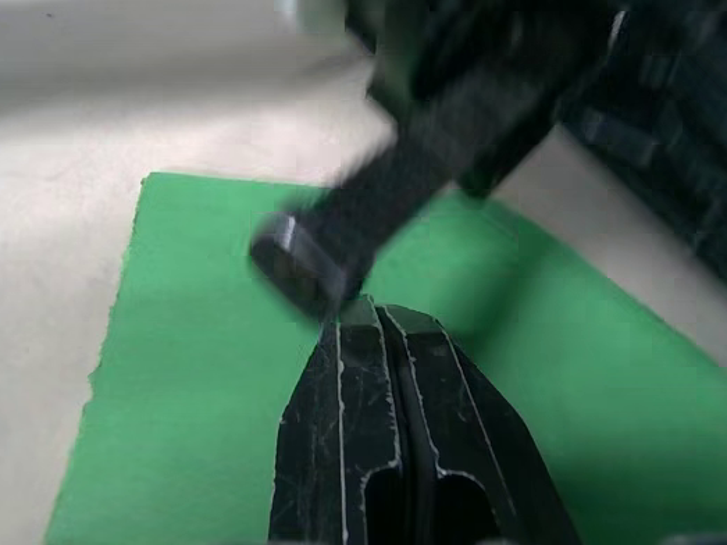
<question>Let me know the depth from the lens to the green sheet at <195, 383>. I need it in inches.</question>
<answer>4.0 in</answer>
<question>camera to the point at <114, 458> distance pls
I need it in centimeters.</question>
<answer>9.4 cm</answer>
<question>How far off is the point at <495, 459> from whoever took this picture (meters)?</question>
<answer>0.062 m</answer>
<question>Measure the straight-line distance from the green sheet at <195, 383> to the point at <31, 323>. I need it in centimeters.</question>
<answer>3.9 cm</answer>
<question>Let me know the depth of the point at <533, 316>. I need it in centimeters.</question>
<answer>10.6 cm</answer>
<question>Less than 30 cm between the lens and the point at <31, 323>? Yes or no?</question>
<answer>yes</answer>
